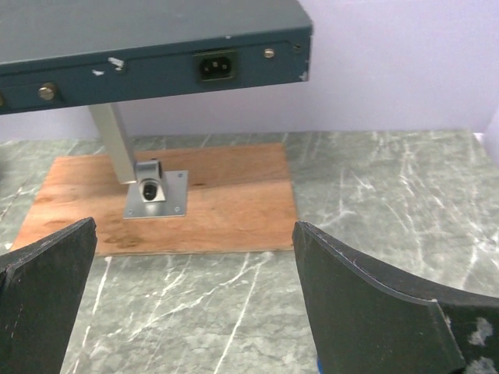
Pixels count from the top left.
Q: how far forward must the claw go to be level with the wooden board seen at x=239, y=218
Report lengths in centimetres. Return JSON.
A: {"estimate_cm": 21.1}
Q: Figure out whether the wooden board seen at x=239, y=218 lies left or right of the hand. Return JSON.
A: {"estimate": "right"}
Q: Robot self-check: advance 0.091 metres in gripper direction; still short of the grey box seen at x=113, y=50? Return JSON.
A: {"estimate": true}
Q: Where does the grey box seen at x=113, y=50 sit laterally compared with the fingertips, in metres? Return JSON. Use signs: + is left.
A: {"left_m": 0.062}
